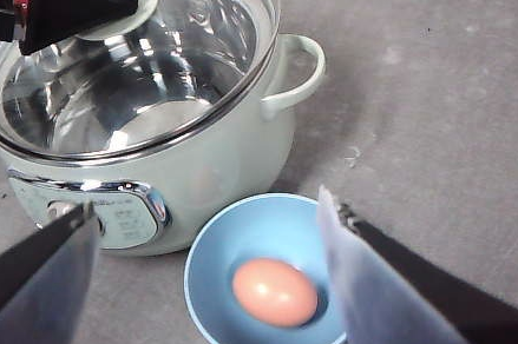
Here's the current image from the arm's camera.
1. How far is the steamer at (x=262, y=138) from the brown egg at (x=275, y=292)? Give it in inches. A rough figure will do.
approx 4in
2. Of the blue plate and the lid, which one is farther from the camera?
The lid is the farther one.
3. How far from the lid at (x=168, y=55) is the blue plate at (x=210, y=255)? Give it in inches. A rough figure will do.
I get 8in.
